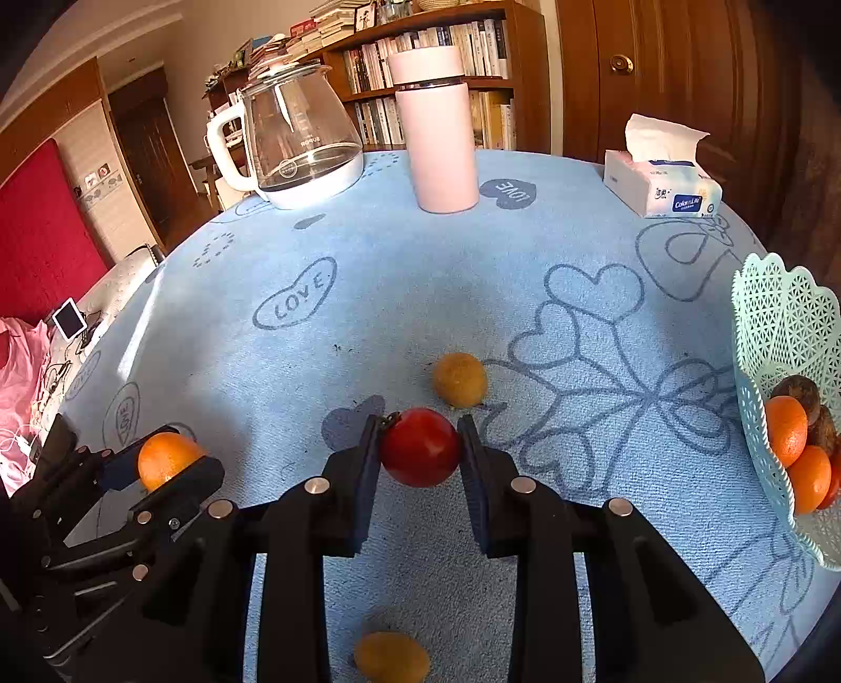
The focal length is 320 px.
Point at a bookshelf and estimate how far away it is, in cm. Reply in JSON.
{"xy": [526, 81], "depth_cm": 64.8}
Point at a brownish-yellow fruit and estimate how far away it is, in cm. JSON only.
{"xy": [460, 380], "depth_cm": 14.6}
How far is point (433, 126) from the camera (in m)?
0.228
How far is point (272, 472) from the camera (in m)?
0.149
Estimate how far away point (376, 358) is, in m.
0.188
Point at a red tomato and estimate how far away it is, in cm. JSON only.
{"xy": [421, 446], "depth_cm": 10.5}
